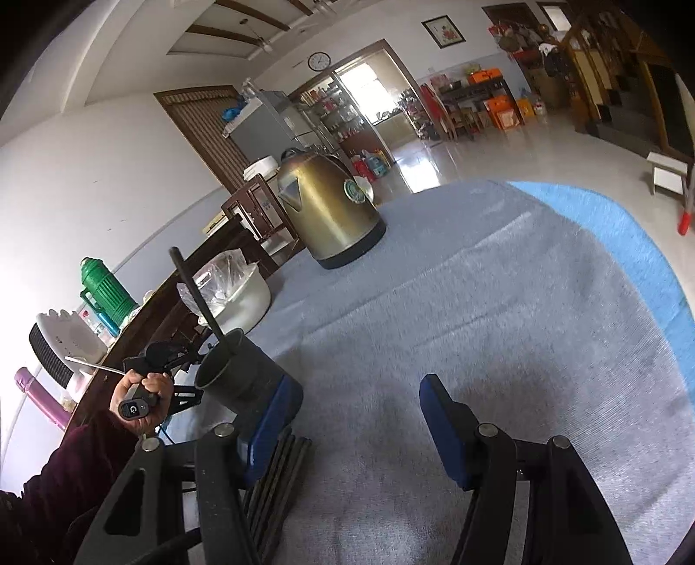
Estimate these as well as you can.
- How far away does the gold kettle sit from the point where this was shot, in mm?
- Looking through the camera, the gold kettle is about 428 mm away.
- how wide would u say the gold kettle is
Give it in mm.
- The real width of the gold kettle is roughly 137 mm.
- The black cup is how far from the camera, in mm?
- Looking through the camera, the black cup is about 231 mm away.
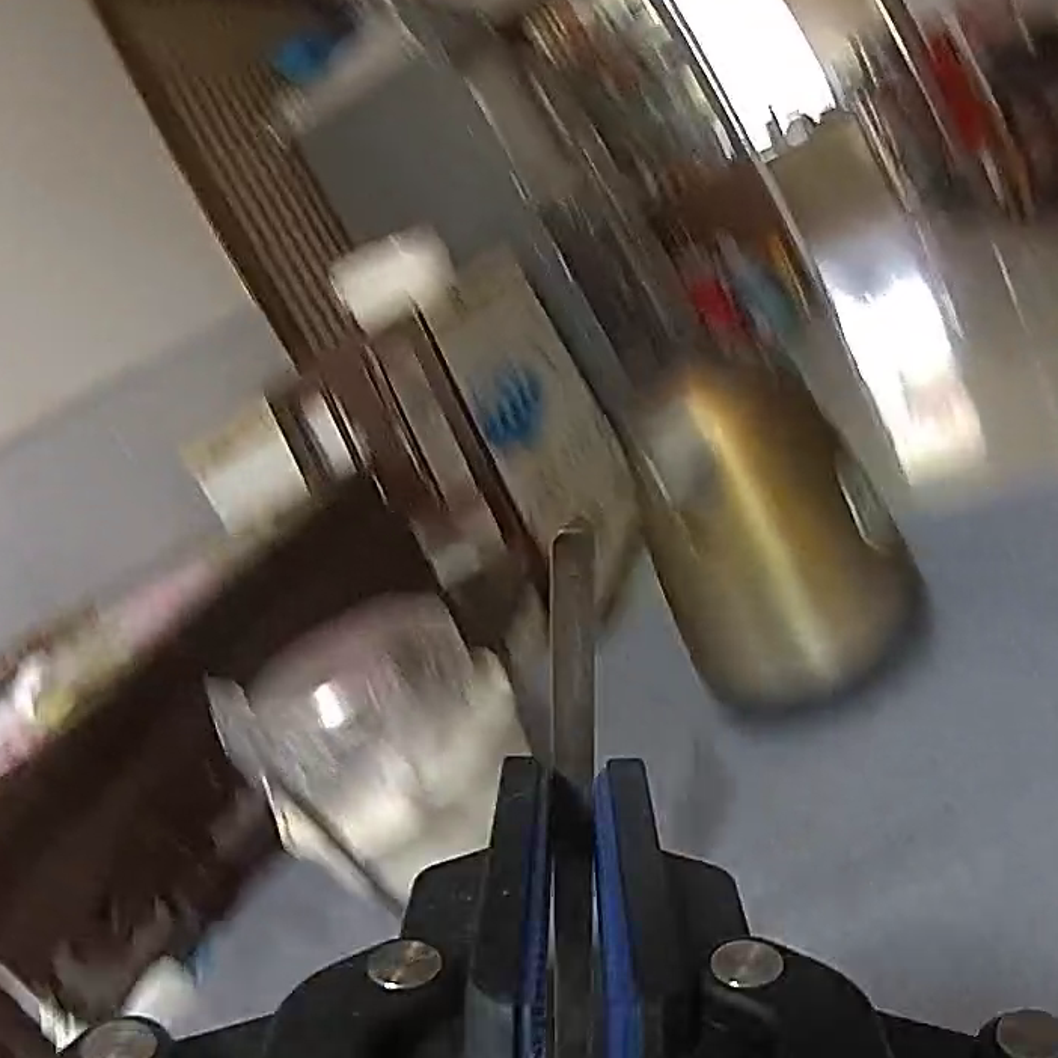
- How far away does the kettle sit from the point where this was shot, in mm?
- Looking through the camera, the kettle is about 500 mm away.
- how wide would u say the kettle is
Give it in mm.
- The real width of the kettle is roughly 137 mm.
